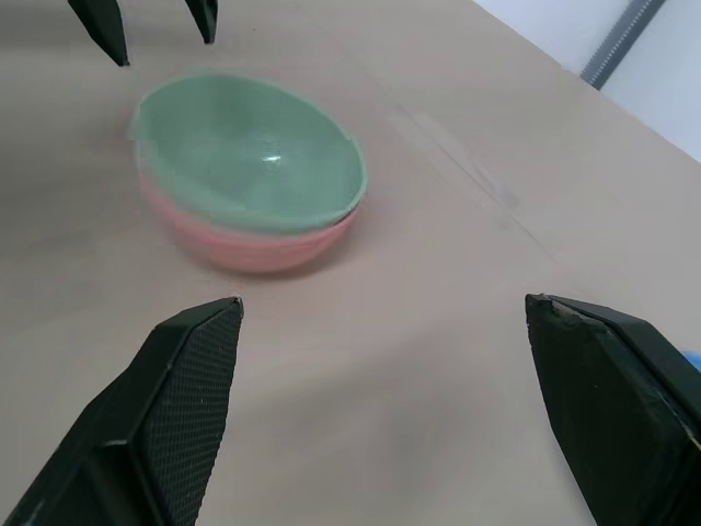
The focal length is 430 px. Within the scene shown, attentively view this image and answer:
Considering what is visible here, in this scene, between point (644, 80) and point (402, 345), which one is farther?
point (644, 80)

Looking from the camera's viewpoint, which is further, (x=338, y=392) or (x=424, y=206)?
(x=424, y=206)

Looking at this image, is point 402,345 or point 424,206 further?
point 424,206

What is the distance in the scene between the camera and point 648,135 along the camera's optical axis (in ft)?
2.13

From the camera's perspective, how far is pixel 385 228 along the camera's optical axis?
12.86 inches

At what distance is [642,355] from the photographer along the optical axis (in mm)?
66

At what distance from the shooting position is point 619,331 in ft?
0.23

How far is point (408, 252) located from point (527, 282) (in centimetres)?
10.1

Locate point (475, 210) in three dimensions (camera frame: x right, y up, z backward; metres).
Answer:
(0.114, 0.044, -0.377)

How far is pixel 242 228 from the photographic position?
0.23m

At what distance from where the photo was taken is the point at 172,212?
227 mm

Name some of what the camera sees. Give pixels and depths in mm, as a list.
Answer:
- pink bowl (259,242): 231 mm
- green bowl (252,153): 313 mm

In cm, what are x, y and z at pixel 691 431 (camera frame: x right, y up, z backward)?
(4.5, -2.2, -5.5)

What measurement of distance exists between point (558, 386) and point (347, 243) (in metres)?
0.23

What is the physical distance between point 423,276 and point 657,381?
9.69 inches

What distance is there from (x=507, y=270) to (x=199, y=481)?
0.31m

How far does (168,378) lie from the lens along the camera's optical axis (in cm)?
6.4

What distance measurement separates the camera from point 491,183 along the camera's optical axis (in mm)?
411
